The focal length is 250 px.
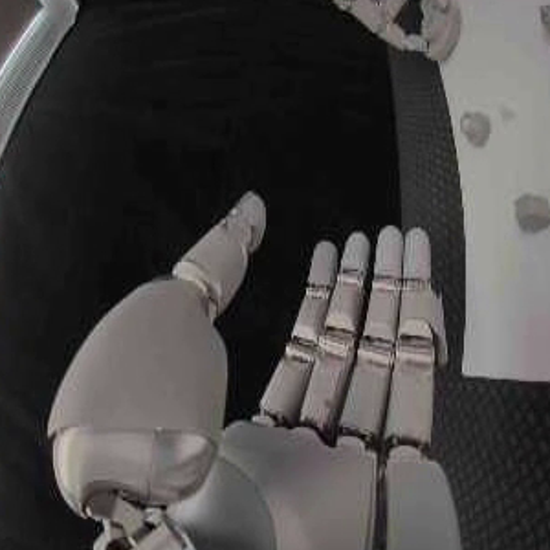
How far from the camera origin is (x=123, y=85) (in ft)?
2.61

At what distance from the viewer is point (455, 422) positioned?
7.39 inches

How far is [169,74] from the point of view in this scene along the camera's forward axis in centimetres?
79.4

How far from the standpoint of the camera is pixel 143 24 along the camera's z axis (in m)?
0.92

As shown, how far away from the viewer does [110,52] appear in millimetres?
866
